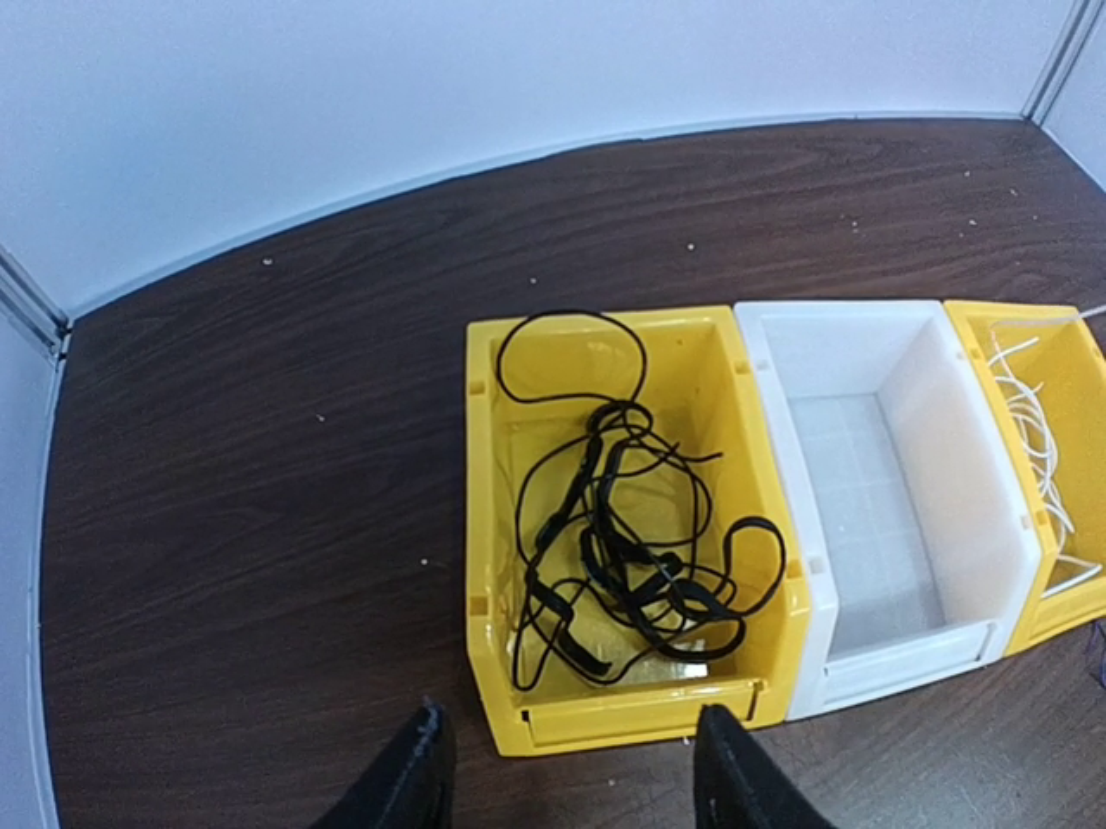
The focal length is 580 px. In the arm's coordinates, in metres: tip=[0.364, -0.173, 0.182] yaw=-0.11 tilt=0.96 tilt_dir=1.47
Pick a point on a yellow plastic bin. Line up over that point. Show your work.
Yellow plastic bin: pixel (700, 387)
Going straight down, the gripper lands at: (580, 738)
Offset right in the image ~ 0.059 m
Offset up in the image ~ 0.156 m
Image right, in the arm's axes = (cos(yaw), sin(yaw)) = (cos(-0.11), sin(-0.11)) = (0.994, -0.110)
Image up, in the arm's axes = (-sin(yaw), cos(yaw)) = (0.110, 0.994)
Move = offset right * image right + offset up * image up = 0.059 * (0.994, -0.110) + 0.156 * (0.110, 0.994) = (0.076, 0.149) m
New position = tip + move = (0.364, -0.173) + (0.076, 0.149) = (0.440, -0.024) m
Distance to move = sqrt(0.076**2 + 0.149**2) = 0.167 m
Lined up to begin with (within 0.02 m)? 0.167 >= 0.02, so no
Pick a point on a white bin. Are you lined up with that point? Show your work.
White bin: pixel (916, 534)
Going straight down, the gripper lands at: (580, 738)
Offset right in the image ~ 0.186 m
Offset up in the image ~ 0.092 m
Image right, in the arm's axes = (cos(yaw), sin(yaw)) = (cos(-0.11), sin(-0.11)) = (0.994, -0.110)
Image up, in the arm's axes = (-sin(yaw), cos(yaw)) = (0.110, 0.994)
Move = offset right * image right + offset up * image up = 0.186 * (0.994, -0.110) + 0.092 * (0.110, 0.994) = (0.195, 0.071) m
New position = tip + move = (0.364, -0.173) + (0.195, 0.071) = (0.559, -0.102) m
Distance to move = sqrt(0.195**2 + 0.071**2) = 0.208 m
Lined up (within 0.02 m)? 0.208 >= 0.02, so no
